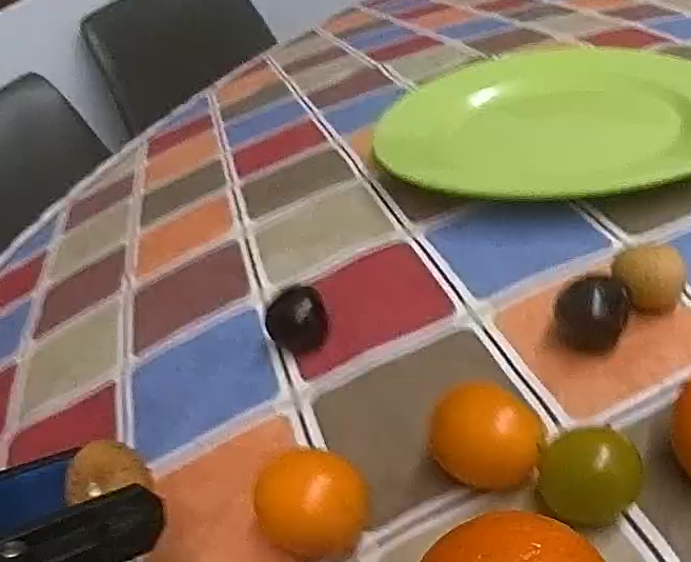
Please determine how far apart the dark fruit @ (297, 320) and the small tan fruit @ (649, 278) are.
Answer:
Best guess: 135 mm.
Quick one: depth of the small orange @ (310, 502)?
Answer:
That's 173 mm.
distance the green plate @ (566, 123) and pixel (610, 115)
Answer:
Approximately 29 mm.
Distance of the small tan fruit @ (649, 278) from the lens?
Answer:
Its depth is about 213 mm.
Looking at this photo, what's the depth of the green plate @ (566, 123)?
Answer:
367 mm or so.
